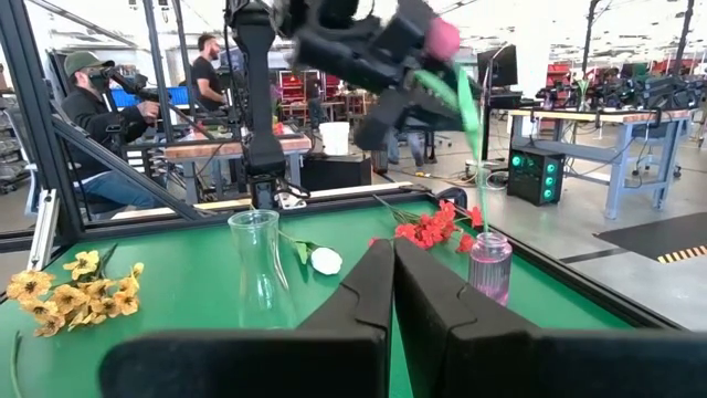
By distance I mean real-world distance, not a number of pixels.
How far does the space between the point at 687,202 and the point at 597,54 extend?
1.950 meters

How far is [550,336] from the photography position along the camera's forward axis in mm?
34

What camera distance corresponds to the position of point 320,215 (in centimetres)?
77.2

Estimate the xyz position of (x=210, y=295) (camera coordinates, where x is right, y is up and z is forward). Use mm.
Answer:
(-192, -132, 477)

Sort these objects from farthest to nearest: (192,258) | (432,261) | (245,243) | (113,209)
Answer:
(113,209) > (192,258) > (245,243) > (432,261)

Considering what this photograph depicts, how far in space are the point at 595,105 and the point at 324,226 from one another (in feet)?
10.631

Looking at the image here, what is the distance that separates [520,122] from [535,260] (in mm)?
3493

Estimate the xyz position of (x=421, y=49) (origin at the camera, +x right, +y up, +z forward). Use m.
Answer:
(0.072, 0.156, 0.375)

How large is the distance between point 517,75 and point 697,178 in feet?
7.229

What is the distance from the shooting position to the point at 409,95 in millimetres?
377

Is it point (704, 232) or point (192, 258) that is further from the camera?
point (704, 232)

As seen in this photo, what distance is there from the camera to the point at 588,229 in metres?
2.725

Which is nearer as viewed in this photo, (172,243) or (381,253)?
(381,253)

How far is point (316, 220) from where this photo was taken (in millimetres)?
736

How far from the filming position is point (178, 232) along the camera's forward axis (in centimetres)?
70.9

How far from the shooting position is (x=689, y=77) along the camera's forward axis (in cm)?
293.4

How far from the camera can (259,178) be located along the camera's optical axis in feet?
2.401

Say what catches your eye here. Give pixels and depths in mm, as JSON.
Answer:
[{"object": "small pink vase", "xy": [489, 265], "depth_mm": 412}, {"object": "dark magenta tulip", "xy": [443, 40], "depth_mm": 380}]
